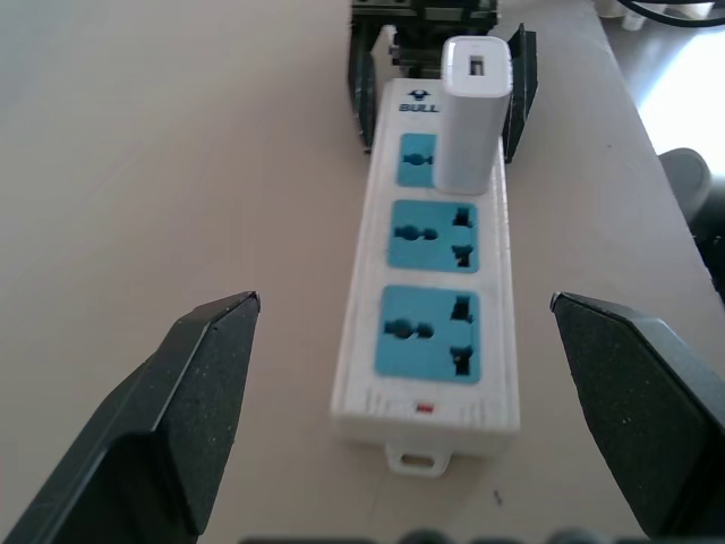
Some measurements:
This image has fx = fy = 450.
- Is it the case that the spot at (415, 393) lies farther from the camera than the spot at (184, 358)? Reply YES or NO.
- YES
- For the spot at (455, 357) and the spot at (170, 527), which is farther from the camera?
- the spot at (455, 357)
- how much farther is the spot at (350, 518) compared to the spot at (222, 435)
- 6.8 centimetres
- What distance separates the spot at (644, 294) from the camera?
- 18.8 centimetres
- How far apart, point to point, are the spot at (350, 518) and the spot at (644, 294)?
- 14.8 centimetres
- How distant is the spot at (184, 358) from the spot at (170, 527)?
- 2.5 centimetres
